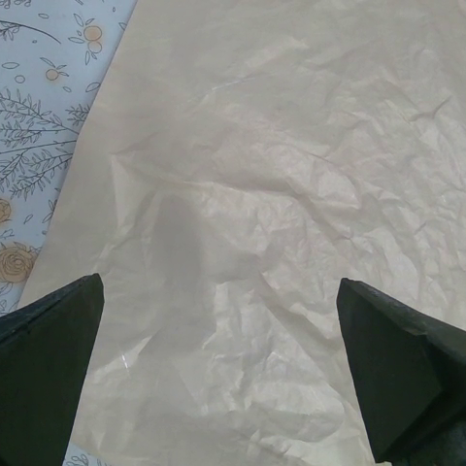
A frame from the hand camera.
Question: Based on this wrist cam shot, is the paper located at (x=382, y=143) left of where the TCP is now? Return a boolean.
Answer: false

Question: how far forward must the claw go to be level with the paper located at (x=382, y=143)
Report lengths in cm. Just the number.
Answer: 19.5

